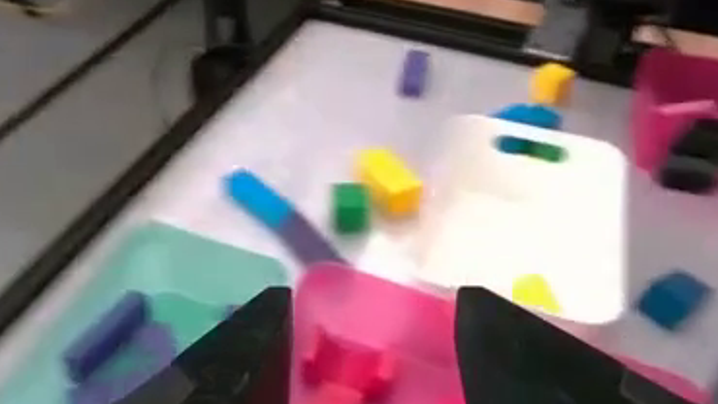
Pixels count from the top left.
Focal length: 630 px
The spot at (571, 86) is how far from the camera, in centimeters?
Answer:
72.1 cm
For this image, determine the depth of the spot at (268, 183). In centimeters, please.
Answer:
59.0 cm
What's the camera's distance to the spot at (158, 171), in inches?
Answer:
23.3 in
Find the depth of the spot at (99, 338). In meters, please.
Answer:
0.414 m
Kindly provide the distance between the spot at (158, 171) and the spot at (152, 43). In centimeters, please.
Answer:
203.8 cm
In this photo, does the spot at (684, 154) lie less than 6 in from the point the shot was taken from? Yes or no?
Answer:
no
